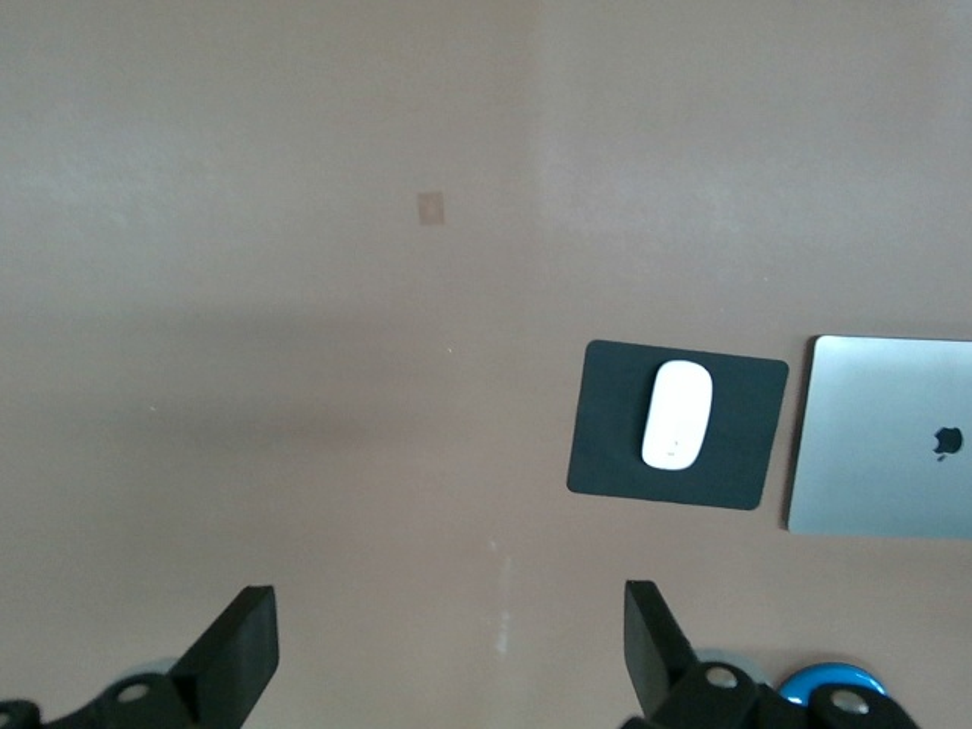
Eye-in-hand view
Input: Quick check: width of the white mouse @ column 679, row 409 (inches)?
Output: 2.4 inches
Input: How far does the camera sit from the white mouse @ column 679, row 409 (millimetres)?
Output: 582 millimetres
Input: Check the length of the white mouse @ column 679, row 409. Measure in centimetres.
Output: 11.3 centimetres
